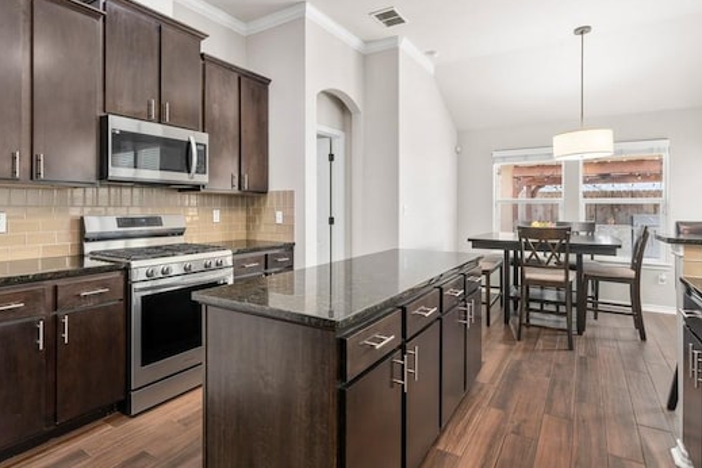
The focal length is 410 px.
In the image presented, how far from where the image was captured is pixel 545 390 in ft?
9.68

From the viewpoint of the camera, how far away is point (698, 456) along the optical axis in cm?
183

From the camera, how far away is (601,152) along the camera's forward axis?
398 centimetres

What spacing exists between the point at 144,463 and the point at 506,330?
348 cm

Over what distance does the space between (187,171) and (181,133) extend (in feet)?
0.94

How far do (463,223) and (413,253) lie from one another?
384 cm

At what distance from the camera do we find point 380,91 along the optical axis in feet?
15.1

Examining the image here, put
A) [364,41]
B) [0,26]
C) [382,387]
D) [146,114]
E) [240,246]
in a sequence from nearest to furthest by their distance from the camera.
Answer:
[382,387] < [0,26] < [146,114] < [240,246] < [364,41]

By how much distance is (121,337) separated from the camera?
2443mm

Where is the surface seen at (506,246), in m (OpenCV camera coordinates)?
(1.63, 0.13, 4.40)

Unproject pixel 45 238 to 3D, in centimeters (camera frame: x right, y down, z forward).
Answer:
(-195, 3, 259)

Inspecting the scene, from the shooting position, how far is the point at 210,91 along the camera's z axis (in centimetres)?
337

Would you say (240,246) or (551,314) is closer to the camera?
(240,246)

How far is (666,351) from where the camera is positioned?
3.76 metres

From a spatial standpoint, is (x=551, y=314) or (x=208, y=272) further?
(x=551, y=314)

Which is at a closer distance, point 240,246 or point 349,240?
point 240,246

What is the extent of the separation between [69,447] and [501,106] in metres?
5.79

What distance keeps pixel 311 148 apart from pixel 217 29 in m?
1.47

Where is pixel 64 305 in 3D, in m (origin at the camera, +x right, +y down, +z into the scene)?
(-1.53, 0.37, 2.17)

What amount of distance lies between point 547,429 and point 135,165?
3016mm

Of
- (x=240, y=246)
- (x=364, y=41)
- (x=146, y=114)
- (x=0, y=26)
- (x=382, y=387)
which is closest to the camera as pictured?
(x=382, y=387)

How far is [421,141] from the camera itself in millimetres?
5075

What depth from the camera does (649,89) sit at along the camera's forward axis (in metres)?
4.93
